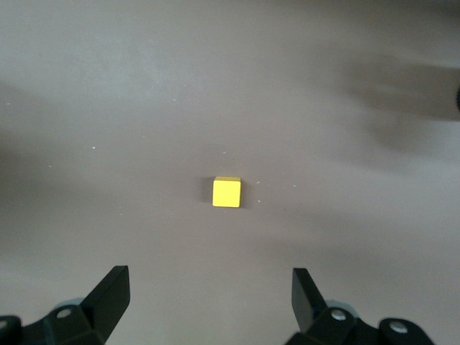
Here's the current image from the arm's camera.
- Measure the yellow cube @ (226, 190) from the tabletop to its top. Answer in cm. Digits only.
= 4.8
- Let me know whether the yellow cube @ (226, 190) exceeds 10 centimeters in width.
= No
